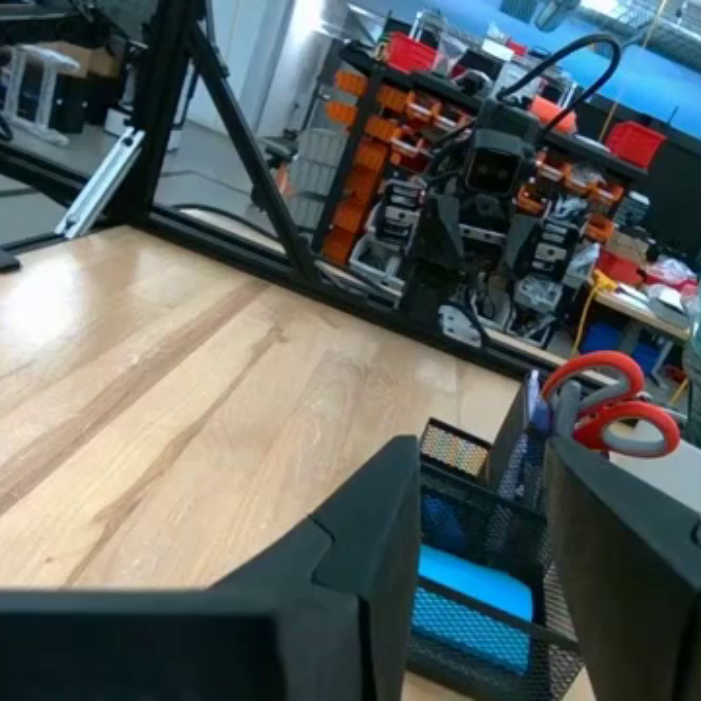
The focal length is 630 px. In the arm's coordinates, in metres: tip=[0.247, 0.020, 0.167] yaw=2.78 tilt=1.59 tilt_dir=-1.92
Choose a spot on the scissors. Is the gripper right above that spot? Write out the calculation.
Scissors: pixel (585, 415)
Going straight down, the gripper lands: below the picture
Offset right in the picture ≈ 0.113 m
Offset up in the picture ≈ 0.227 m
Picture right, in the arm's axes = (cos(yaw), sin(yaw)) = (cos(2.78), sin(2.78)) = (-0.935, 0.354)
Picture up, in the arm's axes = (-sin(yaw), cos(yaw)) = (-0.354, -0.935)
Move = offset right × picture right + offset up × picture up = 0.113 × (-0.935, 0.354) + 0.227 × (-0.354, -0.935) = (-0.186, -0.172) m
New position = tip + move = (0.247, 0.020) + (-0.186, -0.172) = (0.061, -0.152) m
Length of the move = √((-0.186)² + (-0.172)²) = 0.253 m
Lined up (within 0.02 m)? 0.253 ≥ 0.02, so no
